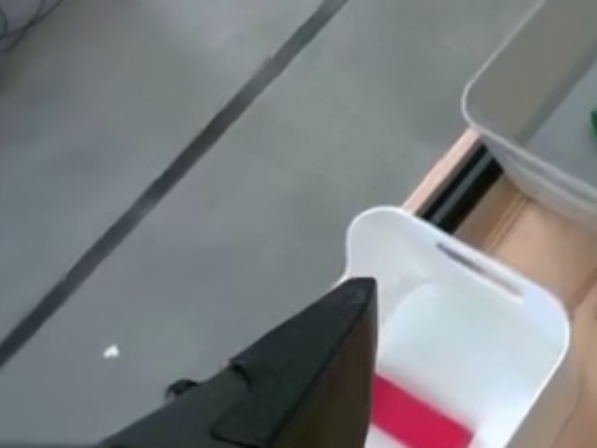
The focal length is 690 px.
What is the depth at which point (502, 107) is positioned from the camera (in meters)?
0.40

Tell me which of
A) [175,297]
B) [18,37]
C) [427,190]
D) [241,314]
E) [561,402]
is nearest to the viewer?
[561,402]

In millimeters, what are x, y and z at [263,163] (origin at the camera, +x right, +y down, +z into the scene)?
(-82, -158, 1833)

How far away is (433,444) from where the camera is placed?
1.201ft

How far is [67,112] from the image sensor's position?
2.39 m

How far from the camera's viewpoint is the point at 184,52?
2253 mm

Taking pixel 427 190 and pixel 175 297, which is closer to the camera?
pixel 427 190

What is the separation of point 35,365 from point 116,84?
3.005 feet

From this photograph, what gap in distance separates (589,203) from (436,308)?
0.12 metres

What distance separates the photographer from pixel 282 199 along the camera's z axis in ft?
5.69

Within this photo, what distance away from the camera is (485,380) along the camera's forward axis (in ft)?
1.23

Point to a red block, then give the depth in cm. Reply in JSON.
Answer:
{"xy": [421, 427], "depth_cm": 37.3}

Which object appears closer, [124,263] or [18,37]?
[124,263]

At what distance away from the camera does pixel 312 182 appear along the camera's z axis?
1.71 meters

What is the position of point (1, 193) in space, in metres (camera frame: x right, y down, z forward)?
(-0.885, -0.100, 2.334)

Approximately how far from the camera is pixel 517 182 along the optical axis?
40.7 cm

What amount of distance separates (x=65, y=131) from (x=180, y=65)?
1.386 ft

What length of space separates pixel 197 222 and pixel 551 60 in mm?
1498
